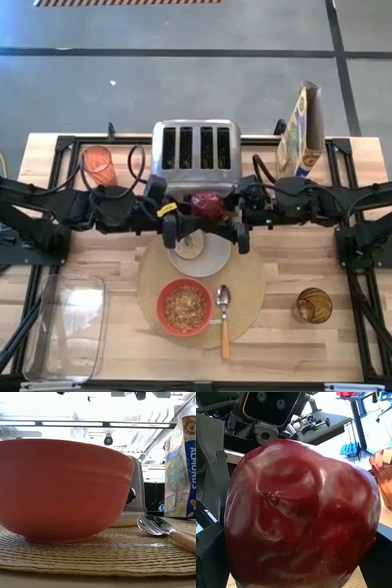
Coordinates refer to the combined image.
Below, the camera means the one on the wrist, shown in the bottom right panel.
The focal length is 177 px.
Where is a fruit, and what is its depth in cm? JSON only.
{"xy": [301, 523], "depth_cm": 6.5}
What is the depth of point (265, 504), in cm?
6.6
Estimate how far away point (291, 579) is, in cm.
7.1
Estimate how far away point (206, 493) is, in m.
0.114
